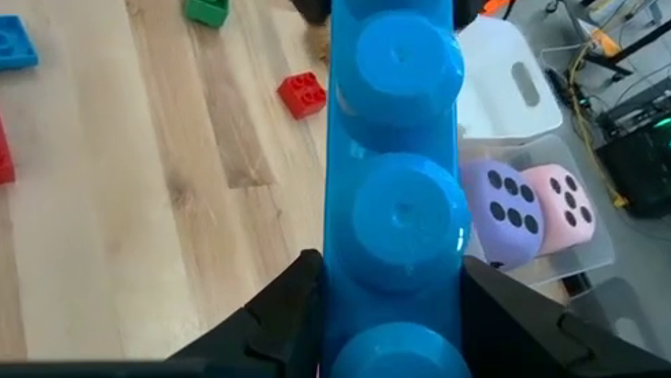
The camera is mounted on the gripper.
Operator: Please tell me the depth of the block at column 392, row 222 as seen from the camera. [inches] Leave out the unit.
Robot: 3.2
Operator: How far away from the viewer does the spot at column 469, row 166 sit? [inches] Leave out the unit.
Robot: 14.4
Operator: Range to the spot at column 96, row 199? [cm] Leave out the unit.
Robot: 28.2
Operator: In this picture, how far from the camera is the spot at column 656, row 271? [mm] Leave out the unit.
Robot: 2467
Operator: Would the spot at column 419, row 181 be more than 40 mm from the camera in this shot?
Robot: Yes
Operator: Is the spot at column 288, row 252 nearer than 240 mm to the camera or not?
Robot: No
